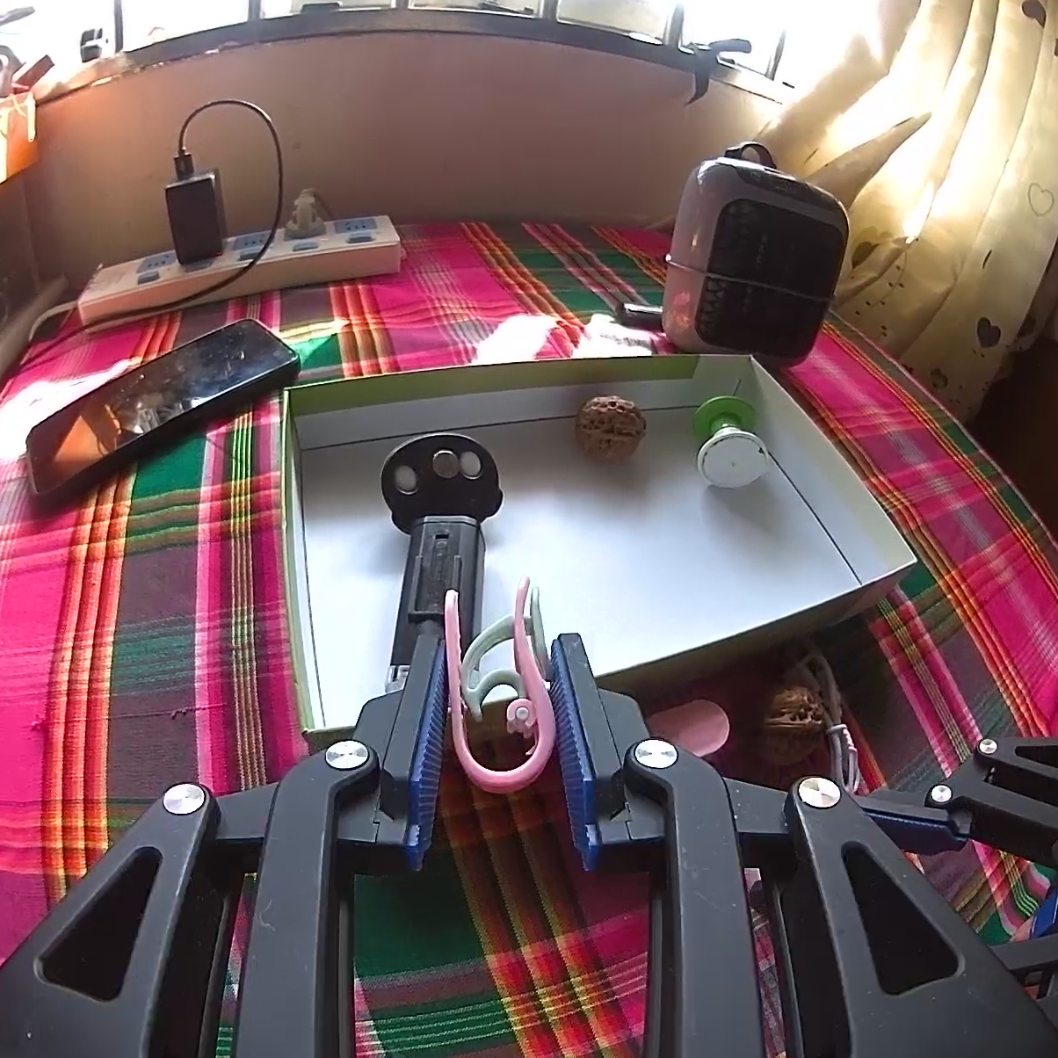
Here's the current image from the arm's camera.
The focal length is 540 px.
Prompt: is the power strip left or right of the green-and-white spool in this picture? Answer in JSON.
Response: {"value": "left"}

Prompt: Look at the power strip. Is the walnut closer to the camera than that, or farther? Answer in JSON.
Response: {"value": "closer"}

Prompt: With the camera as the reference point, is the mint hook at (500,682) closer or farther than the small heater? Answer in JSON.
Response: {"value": "closer"}

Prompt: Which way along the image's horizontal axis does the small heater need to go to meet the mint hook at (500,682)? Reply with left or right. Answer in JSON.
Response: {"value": "left"}

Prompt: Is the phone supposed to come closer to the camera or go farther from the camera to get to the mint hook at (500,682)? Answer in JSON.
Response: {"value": "closer"}

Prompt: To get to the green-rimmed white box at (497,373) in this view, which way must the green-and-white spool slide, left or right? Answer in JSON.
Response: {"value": "left"}

